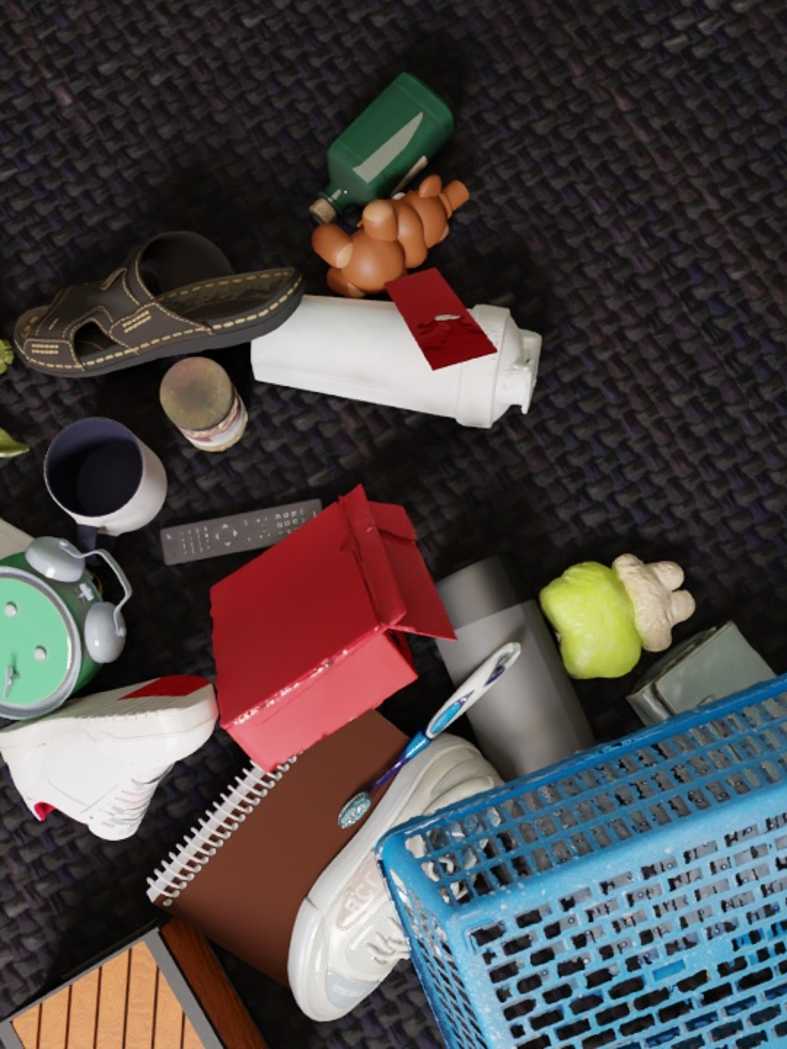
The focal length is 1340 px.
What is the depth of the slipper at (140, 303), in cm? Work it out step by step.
Edges: (12, 335), (300, 272)
Real size across the line of sight ≈ 23.0 cm
Size in the image = √((300 - 12)² + (335 - 272)²) = 295 px
Depth = focal length · real size / size in the image = 1340 · 23.0 / 295 = 104.5 cm
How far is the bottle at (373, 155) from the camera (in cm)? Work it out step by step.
Edges: (437, 95), (316, 220)
Real size across the line of sight ≈ 14.2 cm
Size in the image = √((437 - 316)² + (220 - 95)²) = 174 px
Depth = focal length · real size / size in the image = 1340 · 14.2 / 174 = 109.4 cm
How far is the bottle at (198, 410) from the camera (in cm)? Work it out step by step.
Edges: (175, 362), (232, 447)
Real size across the line of sight ≈ 8.1 cm
Size in the image = √((232 - 175)² + (447 - 362)²) = 102 px
Depth = focal length · real size / size in the image = 1340 · 8.1 / 102 = 106.4 cm
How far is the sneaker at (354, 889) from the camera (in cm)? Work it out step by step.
Edges: (478, 752), (299, 1008)
Real size across the line of sight ≈ 23.0 cm
Size in the image = √((478 - 299)² + (1008 - 752)²) = 312 px
Depth = focal length · real size / size in the image = 1340 · 23.0 / 312 = 98.8 cm
